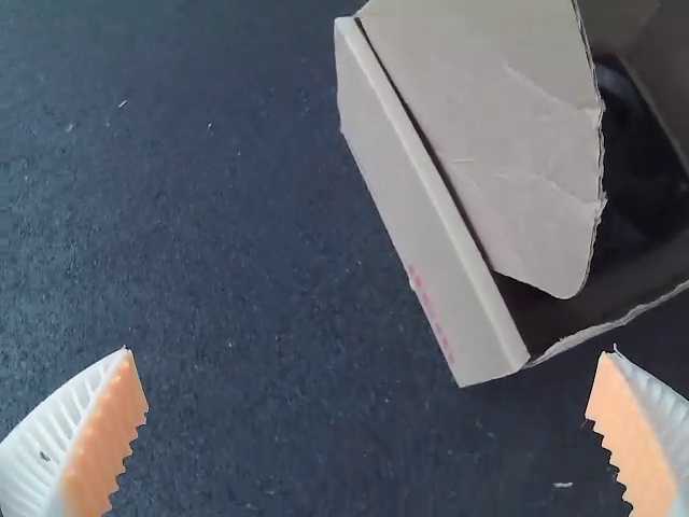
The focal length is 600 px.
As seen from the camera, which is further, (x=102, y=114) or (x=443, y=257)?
(x=102, y=114)

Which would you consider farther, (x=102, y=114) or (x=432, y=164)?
(x=102, y=114)

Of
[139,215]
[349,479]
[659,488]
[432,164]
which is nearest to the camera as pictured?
[659,488]

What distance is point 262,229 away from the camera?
0.831ft

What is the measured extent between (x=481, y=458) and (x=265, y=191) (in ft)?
0.48

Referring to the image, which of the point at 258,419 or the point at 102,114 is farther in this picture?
the point at 102,114

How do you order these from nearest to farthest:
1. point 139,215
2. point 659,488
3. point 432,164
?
point 659,488 → point 432,164 → point 139,215

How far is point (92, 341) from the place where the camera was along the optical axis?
0.24m

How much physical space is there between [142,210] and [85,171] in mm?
42

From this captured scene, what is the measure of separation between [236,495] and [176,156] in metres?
0.15

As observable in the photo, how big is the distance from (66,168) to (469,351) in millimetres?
211

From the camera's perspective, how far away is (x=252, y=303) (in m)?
0.24

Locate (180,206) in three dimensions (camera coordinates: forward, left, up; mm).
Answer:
(255, 86, 28)

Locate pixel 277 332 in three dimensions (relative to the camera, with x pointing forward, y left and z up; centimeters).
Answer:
(24.2, 3.9, -2.6)

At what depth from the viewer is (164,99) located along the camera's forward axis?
0.885 feet

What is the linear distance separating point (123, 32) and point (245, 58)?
81 millimetres

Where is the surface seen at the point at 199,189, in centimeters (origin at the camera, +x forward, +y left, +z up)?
(25.8, 7.8, 3.6)

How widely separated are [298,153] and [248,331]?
0.08m

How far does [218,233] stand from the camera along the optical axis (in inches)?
9.93

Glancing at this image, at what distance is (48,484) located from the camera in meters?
0.08

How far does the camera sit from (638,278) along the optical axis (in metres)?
0.25

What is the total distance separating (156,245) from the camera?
250mm

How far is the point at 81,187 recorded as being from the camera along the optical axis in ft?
0.84
